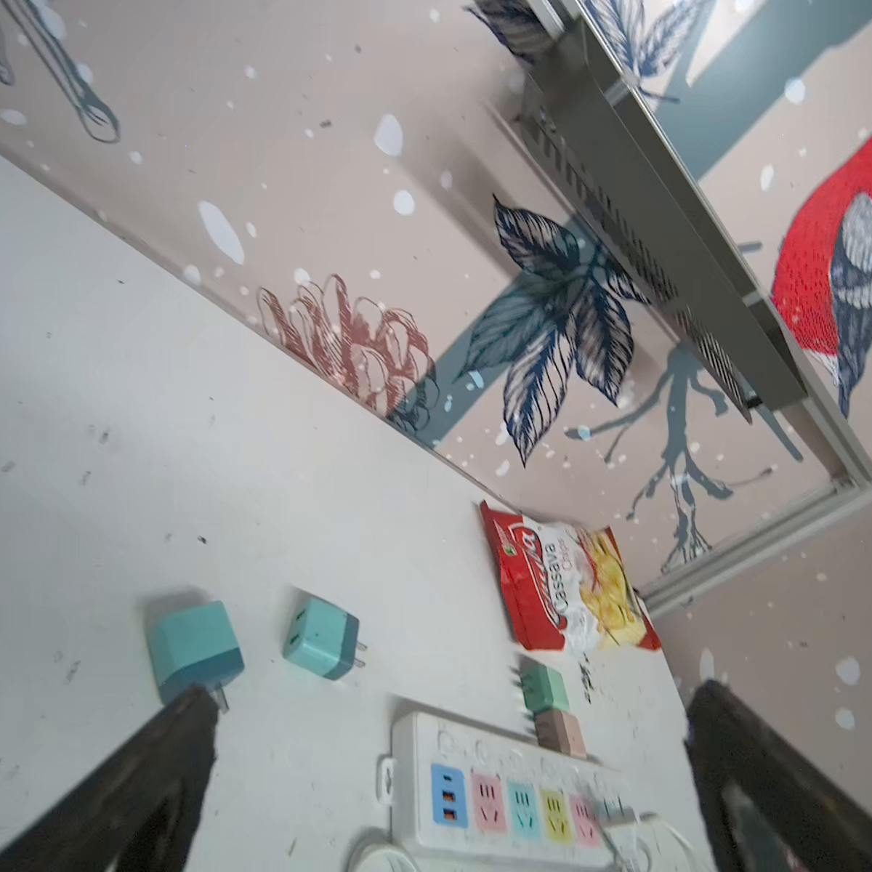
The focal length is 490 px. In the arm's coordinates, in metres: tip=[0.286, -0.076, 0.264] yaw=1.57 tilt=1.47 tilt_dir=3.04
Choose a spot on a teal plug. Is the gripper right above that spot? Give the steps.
Teal plug: at (319, 646)
Going straight down, the gripper lands: below the picture
Gap right in the picture ≈ 0.093 m
Gap up in the picture ≈ 0.156 m
Picture right, in the arm's axes = (cos(yaw), sin(yaw)) = (cos(1.57), sin(1.57)) = (0.001, 1.000)
Picture up, in the arm's axes = (-sin(yaw), cos(yaw)) = (-1.000, 0.001)
Move = gap right × picture right + gap up × picture up = 0.093 × (0.001, 1.000) + 0.156 × (-1.000, 0.001) = (-0.156, 0.093) m
New position = tip + move = (0.286, -0.076) + (-0.156, 0.093) = (0.130, 0.017) m
Length of the move = √((-0.156)² + 0.093²) = 0.182 m
Lined up (within 0.02 m)? 0.182 ≥ 0.02, so no
